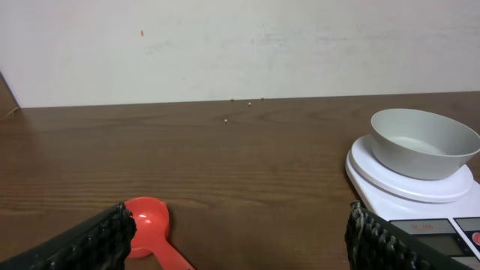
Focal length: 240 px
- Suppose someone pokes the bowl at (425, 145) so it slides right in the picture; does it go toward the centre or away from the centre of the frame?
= away from the centre
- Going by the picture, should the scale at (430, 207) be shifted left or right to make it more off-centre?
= right
